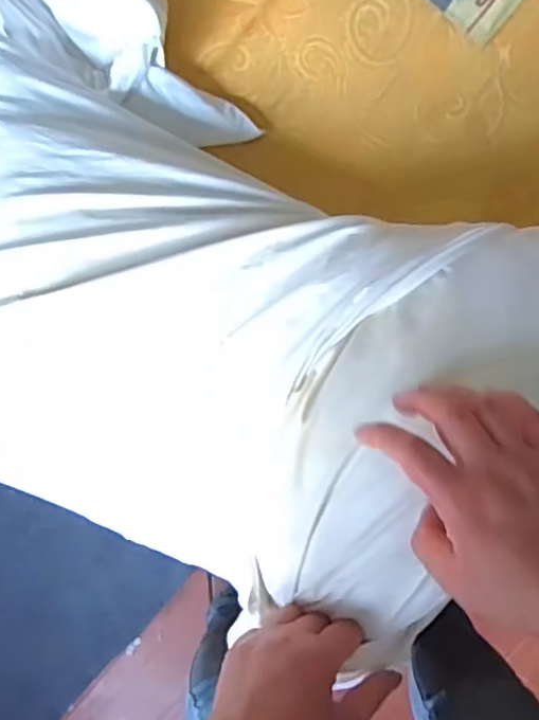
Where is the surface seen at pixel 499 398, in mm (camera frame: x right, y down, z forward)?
(138, 24, 403)

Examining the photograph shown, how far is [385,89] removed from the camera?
701 millimetres

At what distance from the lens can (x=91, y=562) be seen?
1.222 meters

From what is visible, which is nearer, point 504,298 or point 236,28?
point 504,298

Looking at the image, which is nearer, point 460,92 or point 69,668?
point 460,92

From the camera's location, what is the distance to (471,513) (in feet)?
1.192

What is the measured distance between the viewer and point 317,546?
1.536 feet

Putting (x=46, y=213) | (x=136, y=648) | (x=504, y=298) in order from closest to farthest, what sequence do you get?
(x=504, y=298) < (x=46, y=213) < (x=136, y=648)

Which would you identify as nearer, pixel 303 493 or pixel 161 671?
pixel 303 493

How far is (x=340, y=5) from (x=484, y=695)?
2.343 ft

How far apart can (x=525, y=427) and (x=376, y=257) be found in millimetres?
185

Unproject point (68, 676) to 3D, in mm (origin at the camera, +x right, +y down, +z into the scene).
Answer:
(-388, 611, 1280)

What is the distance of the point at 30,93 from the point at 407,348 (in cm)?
42.8

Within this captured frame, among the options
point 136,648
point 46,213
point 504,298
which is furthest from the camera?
point 136,648

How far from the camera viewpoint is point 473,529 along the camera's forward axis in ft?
1.189

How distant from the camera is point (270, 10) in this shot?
70.1 centimetres

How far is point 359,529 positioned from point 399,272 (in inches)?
7.49

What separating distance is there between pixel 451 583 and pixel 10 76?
58.2cm

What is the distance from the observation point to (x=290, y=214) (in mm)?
634

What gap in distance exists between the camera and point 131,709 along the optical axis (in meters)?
1.211

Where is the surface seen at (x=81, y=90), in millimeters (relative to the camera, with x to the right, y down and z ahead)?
(-180, -256, 646)

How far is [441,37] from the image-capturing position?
0.699 metres

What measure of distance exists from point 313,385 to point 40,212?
0.942ft
